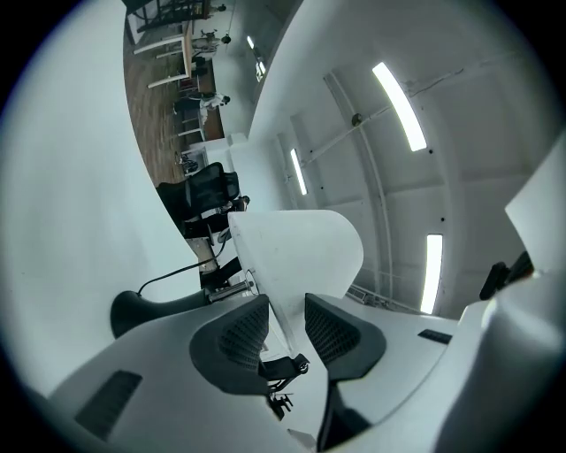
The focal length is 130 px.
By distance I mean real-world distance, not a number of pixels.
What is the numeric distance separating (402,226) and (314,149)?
9.469 ft

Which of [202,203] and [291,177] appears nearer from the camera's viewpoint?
[202,203]

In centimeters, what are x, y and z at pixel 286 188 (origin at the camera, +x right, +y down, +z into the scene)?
(5.2, -141.7, 462.5)

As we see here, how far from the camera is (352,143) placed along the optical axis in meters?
2.23

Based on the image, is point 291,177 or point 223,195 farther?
point 291,177

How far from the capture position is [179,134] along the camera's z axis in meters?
2.82

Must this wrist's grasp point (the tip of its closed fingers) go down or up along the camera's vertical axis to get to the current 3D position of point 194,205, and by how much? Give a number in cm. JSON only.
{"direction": "up", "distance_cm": 27.2}

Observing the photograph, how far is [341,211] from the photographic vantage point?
3.21m

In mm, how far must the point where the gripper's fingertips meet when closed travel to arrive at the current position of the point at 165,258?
388

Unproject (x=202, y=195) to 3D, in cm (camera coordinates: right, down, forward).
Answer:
(-78.5, -31.7, 115.6)

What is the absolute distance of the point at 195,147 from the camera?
3428 mm

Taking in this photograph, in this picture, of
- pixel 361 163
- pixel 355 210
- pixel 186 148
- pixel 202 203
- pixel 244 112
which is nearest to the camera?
pixel 202 203

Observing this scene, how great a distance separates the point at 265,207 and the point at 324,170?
2168mm

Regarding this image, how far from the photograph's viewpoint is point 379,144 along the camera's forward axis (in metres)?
1.91

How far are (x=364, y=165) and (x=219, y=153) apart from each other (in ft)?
13.75

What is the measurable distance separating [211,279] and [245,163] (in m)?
4.03

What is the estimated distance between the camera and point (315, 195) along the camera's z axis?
3610mm

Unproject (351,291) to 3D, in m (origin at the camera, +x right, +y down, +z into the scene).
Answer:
(1.608, 1.531, 2.857)

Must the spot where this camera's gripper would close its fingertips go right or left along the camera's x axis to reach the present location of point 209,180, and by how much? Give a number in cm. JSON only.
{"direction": "left", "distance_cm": 70.7}

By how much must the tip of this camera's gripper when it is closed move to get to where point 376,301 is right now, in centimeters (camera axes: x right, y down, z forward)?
(204.0, 158.8, 232.7)

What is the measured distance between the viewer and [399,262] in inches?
86.00

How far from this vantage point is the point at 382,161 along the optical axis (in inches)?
78.46

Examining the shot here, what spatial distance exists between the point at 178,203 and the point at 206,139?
410.0cm

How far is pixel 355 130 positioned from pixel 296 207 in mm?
2923

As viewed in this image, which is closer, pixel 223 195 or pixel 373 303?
pixel 223 195

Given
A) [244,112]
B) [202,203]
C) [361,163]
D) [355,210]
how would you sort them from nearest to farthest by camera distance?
[202,203] → [361,163] → [355,210] → [244,112]

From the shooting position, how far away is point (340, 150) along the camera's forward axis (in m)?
2.64
